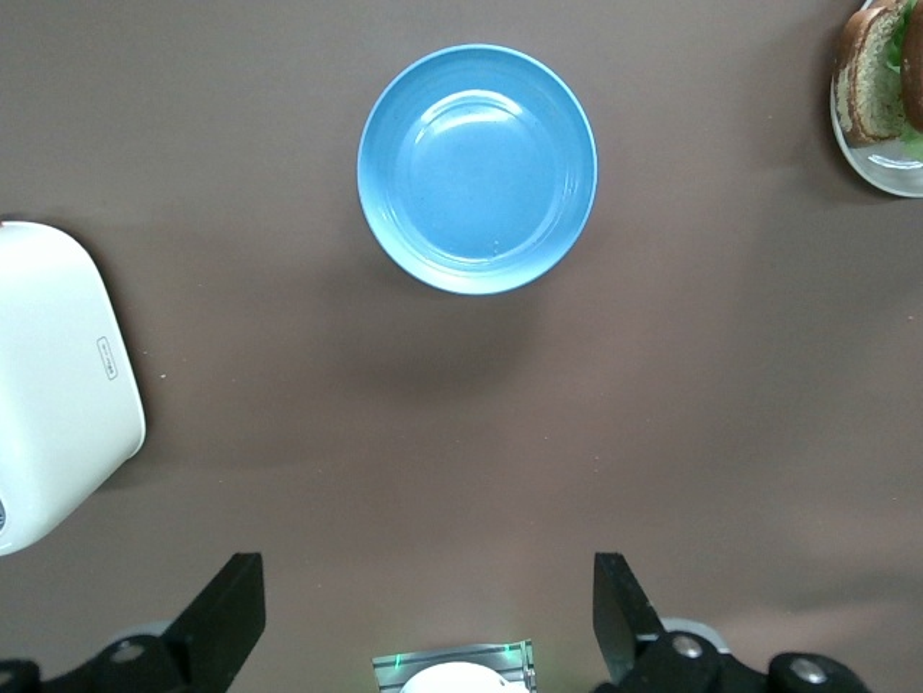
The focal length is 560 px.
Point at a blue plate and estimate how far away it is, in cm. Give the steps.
Location: (479, 150)
Edges: (477, 45), (477, 293)
Apparent size = 293 - 45 = 248 px
True size ≈ 19.6 cm
Depth = focal length × true size / apparent size = 560 × 19.6 / 248 = 44.3 cm
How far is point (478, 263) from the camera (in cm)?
50.0
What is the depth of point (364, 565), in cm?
62.5
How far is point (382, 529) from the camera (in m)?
0.609
